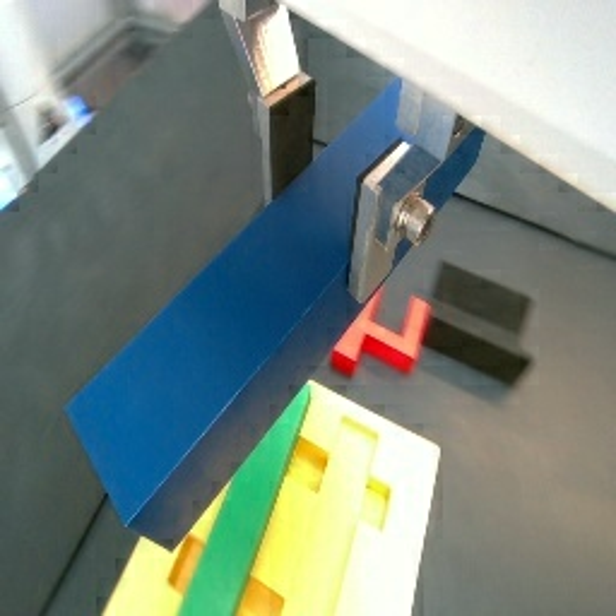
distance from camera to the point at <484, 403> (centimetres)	45
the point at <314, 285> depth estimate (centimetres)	15
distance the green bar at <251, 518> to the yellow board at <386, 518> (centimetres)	12
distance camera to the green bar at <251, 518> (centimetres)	31
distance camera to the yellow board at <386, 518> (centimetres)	34
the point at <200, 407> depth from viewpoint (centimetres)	13
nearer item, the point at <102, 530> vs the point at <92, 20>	point at <102, 530>
